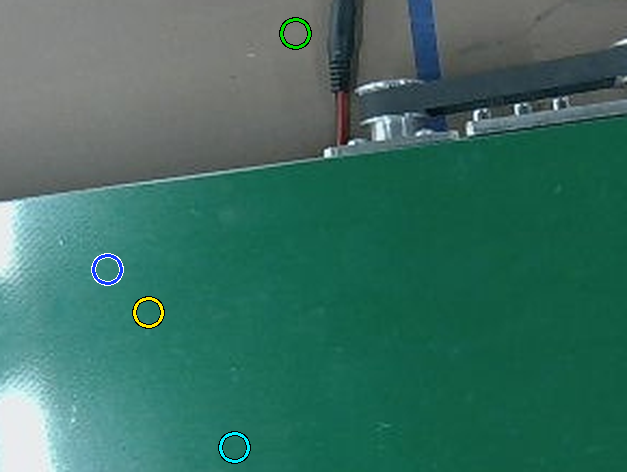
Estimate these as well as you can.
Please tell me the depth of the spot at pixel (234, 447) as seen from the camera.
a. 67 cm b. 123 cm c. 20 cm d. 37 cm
d. 37 cm

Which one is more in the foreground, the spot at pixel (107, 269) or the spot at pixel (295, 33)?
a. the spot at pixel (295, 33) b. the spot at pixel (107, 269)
b. the spot at pixel (107, 269)

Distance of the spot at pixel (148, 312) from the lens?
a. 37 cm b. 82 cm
a. 37 cm

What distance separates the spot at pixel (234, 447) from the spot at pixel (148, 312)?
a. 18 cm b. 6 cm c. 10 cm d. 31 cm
b. 6 cm

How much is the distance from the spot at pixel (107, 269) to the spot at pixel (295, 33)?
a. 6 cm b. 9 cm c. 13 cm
c. 13 cm

